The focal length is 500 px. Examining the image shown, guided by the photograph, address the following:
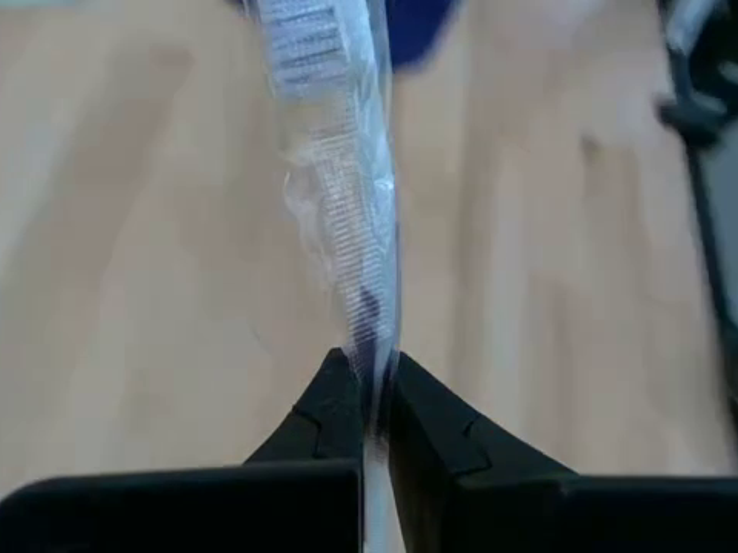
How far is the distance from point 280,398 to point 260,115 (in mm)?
176

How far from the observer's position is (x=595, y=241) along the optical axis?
350 millimetres

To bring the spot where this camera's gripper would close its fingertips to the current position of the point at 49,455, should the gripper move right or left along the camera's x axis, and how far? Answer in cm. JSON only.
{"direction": "left", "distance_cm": 14.0}

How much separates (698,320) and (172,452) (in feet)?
1.110

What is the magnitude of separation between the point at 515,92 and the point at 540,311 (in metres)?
0.177

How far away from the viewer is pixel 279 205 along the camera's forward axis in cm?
28.8

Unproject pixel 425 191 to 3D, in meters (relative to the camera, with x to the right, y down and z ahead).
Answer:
(0.035, -0.055, 0.324)

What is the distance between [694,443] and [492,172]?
0.671 ft

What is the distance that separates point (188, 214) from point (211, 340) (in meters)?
0.074

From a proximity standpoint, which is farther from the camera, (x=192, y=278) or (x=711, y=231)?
(x=711, y=231)

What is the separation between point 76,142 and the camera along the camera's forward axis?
265 millimetres

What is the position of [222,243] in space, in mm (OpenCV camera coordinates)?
(-81, -18, 269)

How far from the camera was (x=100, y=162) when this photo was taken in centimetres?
26.5

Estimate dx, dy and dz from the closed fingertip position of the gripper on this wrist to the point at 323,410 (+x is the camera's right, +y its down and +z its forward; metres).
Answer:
(-0.007, 0.000, -0.035)

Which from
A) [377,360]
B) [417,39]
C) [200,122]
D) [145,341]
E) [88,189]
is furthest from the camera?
[417,39]

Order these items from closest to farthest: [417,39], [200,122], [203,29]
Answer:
[200,122] → [203,29] → [417,39]

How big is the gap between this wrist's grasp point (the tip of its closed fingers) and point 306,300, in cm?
16.4

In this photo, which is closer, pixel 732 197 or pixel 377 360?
pixel 377 360

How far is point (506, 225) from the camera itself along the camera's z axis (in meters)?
0.333

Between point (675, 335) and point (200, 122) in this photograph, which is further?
point (675, 335)

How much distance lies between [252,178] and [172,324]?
0.326 feet

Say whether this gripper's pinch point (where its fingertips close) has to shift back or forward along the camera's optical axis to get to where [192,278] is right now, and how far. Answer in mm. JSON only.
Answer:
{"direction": "forward", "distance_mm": 146}

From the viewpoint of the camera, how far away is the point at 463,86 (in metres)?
0.374

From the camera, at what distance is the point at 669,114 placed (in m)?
0.422

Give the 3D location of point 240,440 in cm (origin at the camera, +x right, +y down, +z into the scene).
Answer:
(-6.2, 7.8, 23.2)

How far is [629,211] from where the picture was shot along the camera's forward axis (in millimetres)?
371

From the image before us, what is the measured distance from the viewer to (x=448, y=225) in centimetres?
31.9
